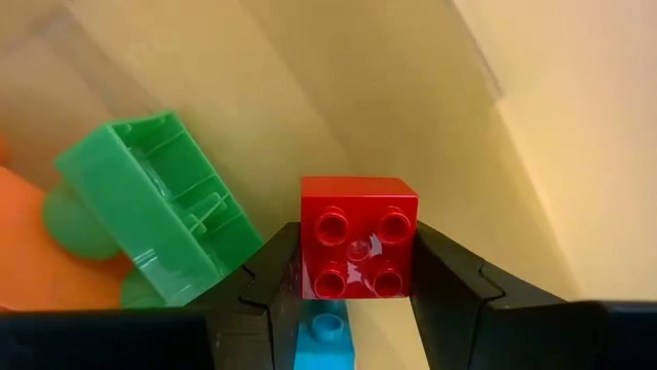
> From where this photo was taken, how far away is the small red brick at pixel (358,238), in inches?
3.6 in
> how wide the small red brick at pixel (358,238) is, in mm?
31 mm
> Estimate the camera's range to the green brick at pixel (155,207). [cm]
8.4 cm
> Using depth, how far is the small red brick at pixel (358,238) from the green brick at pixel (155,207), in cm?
5.3 cm
